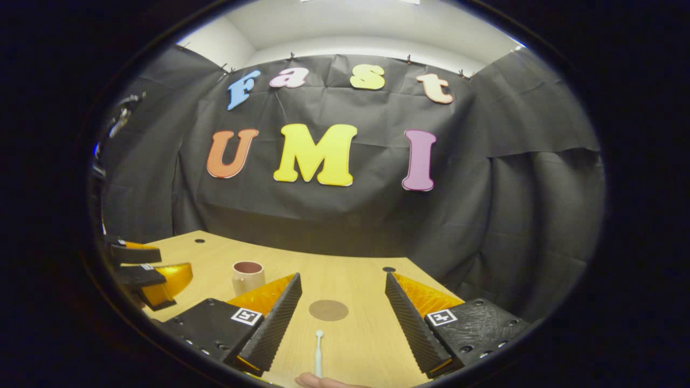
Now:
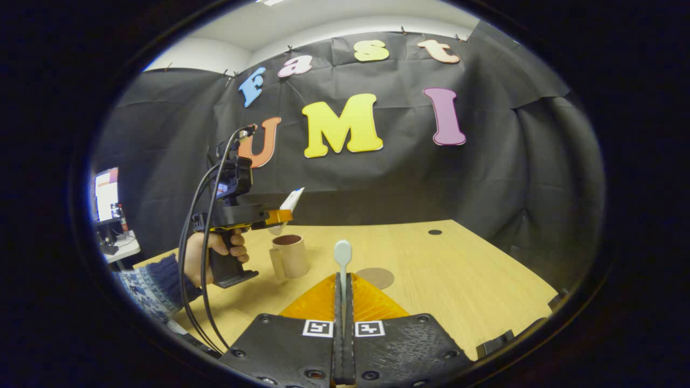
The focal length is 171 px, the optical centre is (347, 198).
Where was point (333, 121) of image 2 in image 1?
[309, 148]
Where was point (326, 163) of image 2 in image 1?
[293, 190]
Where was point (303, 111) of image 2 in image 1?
[282, 130]
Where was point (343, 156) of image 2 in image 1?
[311, 185]
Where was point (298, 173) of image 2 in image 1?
[264, 194]
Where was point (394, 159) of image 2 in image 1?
[360, 198]
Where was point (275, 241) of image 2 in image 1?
[236, 267]
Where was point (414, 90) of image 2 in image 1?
[396, 129]
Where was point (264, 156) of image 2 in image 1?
[234, 167]
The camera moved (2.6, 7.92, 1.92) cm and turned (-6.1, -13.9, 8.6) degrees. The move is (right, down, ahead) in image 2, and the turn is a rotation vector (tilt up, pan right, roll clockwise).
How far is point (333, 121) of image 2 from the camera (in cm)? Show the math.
Match in image 1: (309, 148)
Lens distortion: too large to triangulate
Estimated depth ~ 71.7 cm
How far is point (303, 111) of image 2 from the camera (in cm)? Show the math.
Match in image 1: (282, 130)
Lens distortion: too large to triangulate
Estimated depth ~ 74.2 cm
